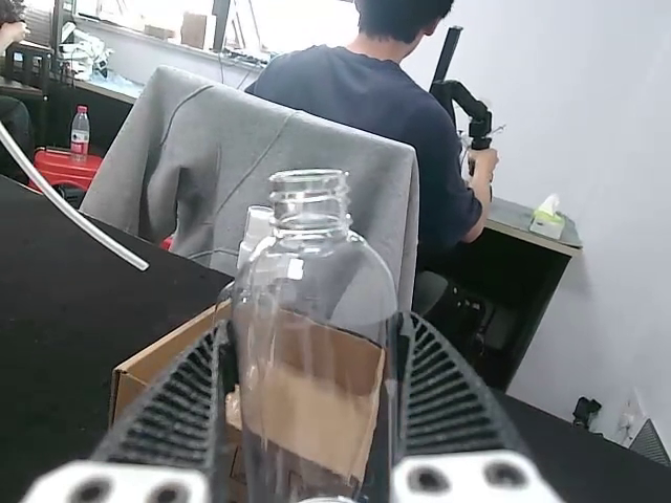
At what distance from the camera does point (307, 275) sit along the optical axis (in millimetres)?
116

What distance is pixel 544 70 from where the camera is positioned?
137.2cm

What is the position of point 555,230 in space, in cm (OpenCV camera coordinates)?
(54.7, -3.8, 115.3)

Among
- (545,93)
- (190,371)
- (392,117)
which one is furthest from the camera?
(545,93)

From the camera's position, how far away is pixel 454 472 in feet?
0.26

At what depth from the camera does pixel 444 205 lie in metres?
0.78

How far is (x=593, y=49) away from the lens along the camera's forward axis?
1332 mm

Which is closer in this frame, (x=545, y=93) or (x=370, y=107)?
(x=370, y=107)

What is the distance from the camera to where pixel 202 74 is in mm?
1640

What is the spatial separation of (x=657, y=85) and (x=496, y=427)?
151.1 cm

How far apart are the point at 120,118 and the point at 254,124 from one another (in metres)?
0.98

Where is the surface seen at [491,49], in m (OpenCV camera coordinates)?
(0.485, -0.583, 1.425)

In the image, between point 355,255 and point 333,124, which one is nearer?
point 355,255

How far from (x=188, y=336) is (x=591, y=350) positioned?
1271 mm

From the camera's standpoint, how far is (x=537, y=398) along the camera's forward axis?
1.36 meters

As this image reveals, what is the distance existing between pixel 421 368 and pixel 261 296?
4.2 cm

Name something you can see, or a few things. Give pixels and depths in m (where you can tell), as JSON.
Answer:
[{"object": "bottle", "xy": [307, 303], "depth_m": 0.116}, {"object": "box", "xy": [147, 378]}]

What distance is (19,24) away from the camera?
1.30m
